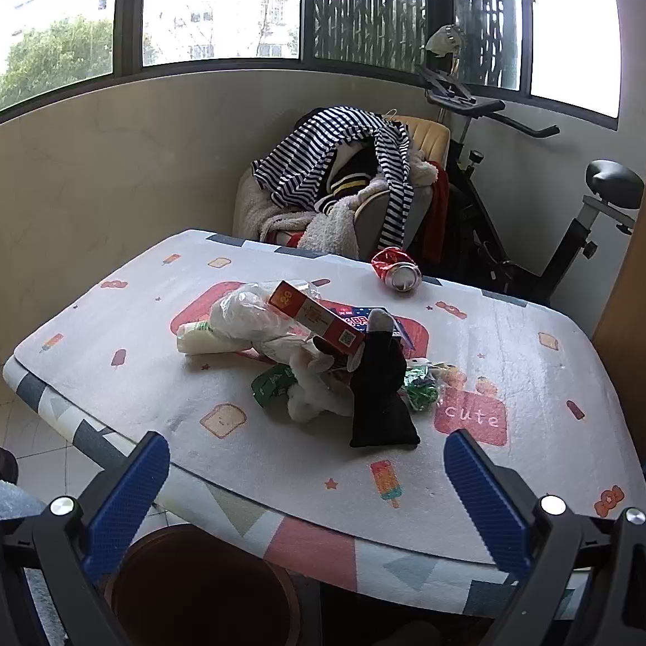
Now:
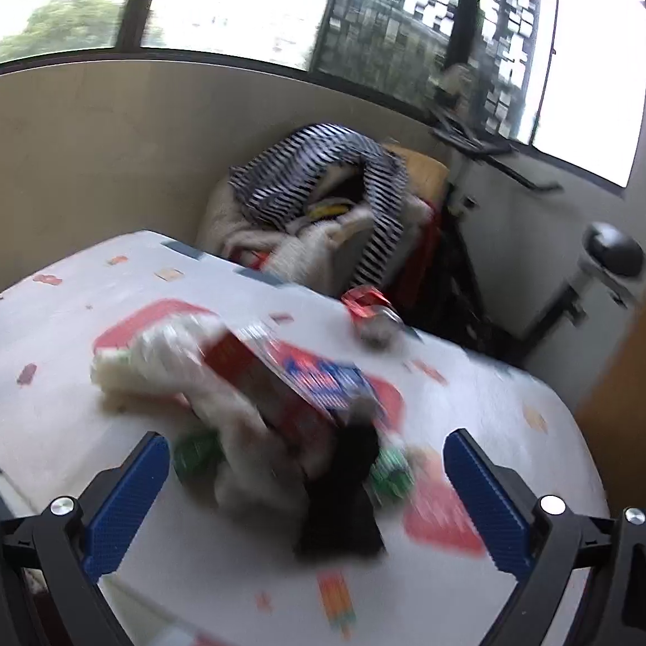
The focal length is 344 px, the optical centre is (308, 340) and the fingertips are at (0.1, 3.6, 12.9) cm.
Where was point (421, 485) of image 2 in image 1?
[447, 395]
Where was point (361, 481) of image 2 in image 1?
[396, 390]
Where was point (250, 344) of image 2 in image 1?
[302, 291]
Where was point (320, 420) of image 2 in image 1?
[353, 331]
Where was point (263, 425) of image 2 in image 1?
[316, 349]
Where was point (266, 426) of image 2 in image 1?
[318, 349]
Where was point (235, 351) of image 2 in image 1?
[293, 294]
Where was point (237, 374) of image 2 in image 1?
[296, 312]
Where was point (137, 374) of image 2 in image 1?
[218, 334]
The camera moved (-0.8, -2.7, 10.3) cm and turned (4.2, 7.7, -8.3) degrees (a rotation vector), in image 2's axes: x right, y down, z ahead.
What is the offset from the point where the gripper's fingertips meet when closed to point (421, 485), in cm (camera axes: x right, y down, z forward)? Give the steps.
Same point in image 1: (447, 395)
Lens distortion: too large to triangulate
Depth by eye ≈ 30.6 cm
Right of the camera ≈ 11.2 cm
Down from the camera ≈ 14.4 cm
From the fingertips = (right, down, depth) - fingertips = (11.2, 14.4, 30.6) - (0.1, 3.6, 12.9) = (11.1, 10.8, 17.7) cm
Between the fingers? no
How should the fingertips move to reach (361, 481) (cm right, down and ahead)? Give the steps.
Same point in image 1: (396, 390)
Lens distortion: too large to triangulate
Depth by eye ≈ 23.8 cm
Right of the camera ≈ 3.9 cm
Down from the camera ≈ 10.5 cm
From the fingertips = (right, down, depth) - fingertips = (3.9, 10.5, 23.8) - (0.1, 3.6, 12.9) = (3.8, 6.9, 10.9) cm
Between the fingers? no
